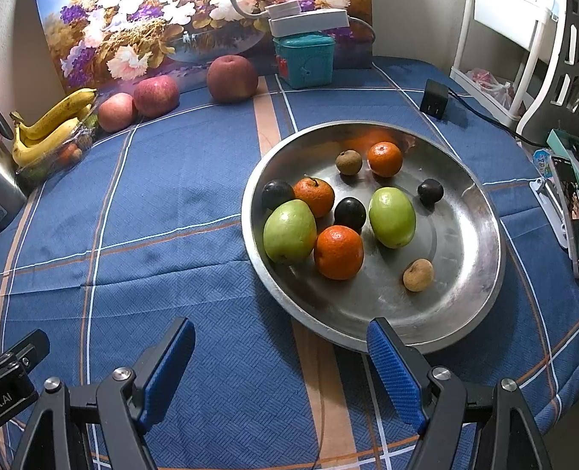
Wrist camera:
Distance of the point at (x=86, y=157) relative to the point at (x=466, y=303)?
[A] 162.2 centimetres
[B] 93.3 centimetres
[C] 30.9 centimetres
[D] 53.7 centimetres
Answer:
[D] 53.7 centimetres
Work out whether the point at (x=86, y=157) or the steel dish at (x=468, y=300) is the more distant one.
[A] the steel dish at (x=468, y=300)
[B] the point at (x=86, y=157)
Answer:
[B] the point at (x=86, y=157)
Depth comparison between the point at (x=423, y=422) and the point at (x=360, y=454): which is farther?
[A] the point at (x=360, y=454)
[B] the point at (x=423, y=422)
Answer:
[A] the point at (x=360, y=454)
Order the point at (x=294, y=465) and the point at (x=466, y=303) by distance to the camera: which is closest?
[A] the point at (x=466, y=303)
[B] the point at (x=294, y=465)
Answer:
[B] the point at (x=294, y=465)
